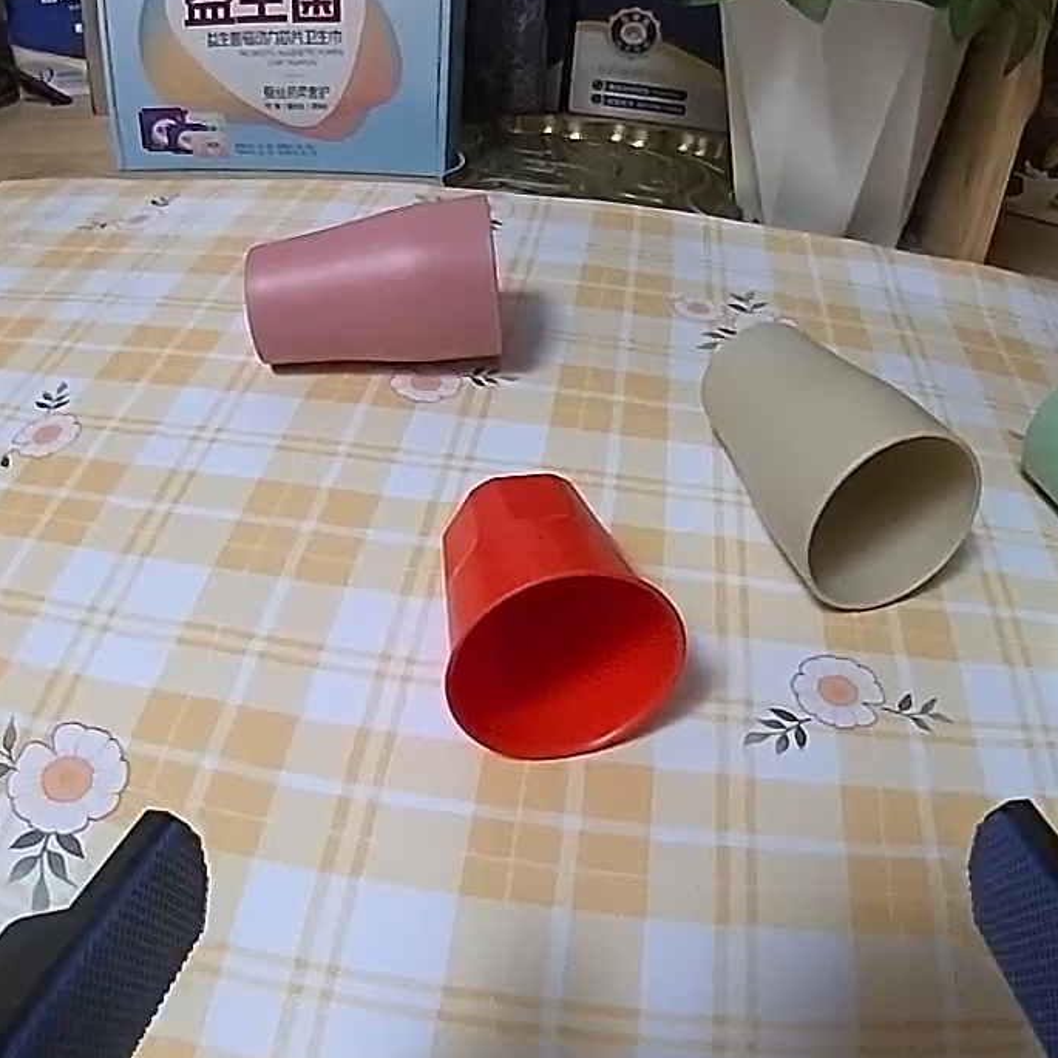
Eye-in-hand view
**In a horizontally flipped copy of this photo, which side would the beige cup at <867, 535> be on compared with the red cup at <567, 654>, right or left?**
Left.

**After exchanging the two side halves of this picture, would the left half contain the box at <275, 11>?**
No.

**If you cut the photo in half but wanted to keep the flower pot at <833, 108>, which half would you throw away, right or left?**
Left.

